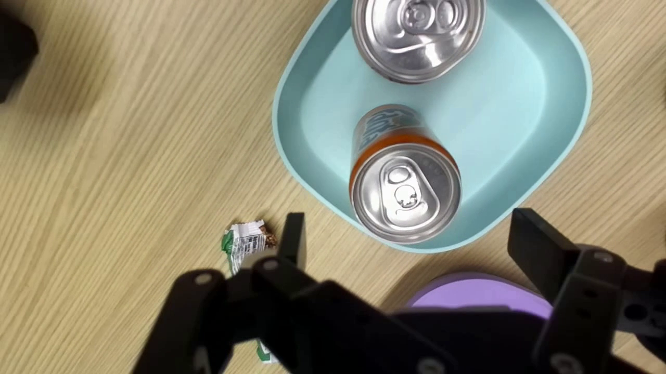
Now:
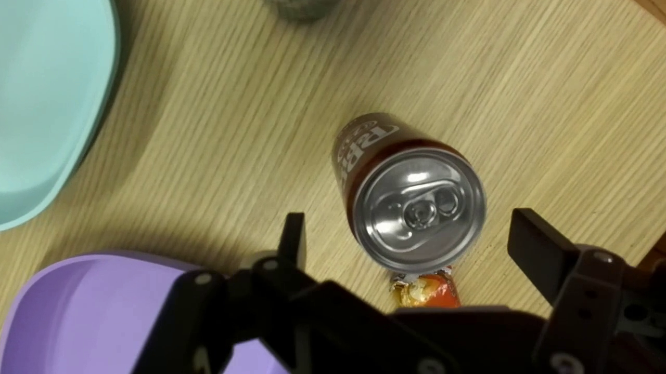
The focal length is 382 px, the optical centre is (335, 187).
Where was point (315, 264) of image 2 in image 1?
hidden
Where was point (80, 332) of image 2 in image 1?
hidden
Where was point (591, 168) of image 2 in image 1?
out of view
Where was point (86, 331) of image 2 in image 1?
hidden
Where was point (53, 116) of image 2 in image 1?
hidden
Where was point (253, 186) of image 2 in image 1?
hidden
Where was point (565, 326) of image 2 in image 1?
on the gripper
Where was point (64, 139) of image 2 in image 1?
hidden
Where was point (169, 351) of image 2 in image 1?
on the gripper
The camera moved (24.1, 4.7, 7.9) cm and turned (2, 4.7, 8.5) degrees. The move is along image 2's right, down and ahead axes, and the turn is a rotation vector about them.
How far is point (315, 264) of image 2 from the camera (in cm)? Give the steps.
Same point in image 1: hidden, so can't triangulate
Depth by eye ~ 27.9 cm
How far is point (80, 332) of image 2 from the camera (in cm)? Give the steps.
Same point in image 1: hidden, so can't triangulate
Depth by eye ~ 27.8 cm
